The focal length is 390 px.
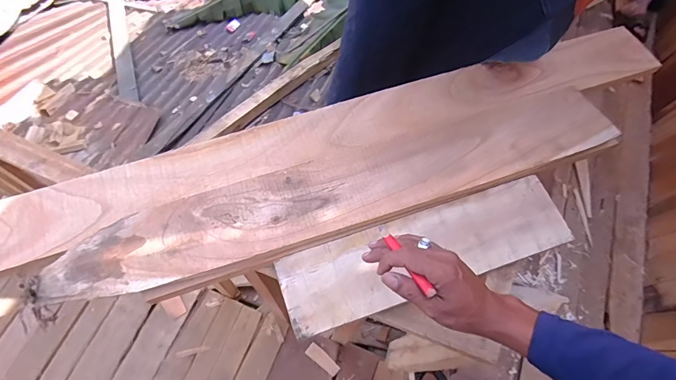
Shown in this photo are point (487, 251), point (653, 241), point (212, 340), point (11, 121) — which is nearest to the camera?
point (487, 251)

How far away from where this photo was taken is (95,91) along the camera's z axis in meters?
2.345

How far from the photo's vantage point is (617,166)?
1.555 m

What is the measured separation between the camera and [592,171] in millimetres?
1540

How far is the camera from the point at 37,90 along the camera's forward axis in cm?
228.3

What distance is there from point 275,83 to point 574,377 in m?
2.206

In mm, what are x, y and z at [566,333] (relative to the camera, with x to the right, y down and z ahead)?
(221, 139, 378)

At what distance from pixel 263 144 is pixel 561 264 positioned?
123.2 cm

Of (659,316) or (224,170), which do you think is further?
(659,316)

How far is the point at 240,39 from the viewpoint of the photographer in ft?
8.853

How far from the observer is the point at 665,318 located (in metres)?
1.258

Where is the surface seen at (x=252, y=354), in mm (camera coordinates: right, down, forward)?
(-273, 522, 1243)

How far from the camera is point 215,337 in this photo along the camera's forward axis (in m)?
1.263

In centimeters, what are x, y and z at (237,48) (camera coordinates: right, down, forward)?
(-68.1, -95.5, 264.8)

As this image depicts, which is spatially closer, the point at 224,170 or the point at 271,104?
the point at 224,170

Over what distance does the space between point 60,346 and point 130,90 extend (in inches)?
63.42

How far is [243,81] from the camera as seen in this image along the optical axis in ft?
8.022

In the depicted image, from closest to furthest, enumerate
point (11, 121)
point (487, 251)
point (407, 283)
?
point (407, 283) → point (487, 251) → point (11, 121)

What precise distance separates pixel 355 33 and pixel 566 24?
61.3cm

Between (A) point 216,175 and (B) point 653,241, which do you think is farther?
(B) point 653,241

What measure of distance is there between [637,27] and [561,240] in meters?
1.802

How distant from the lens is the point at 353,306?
22.45 inches

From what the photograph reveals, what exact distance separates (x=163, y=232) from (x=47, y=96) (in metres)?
2.286
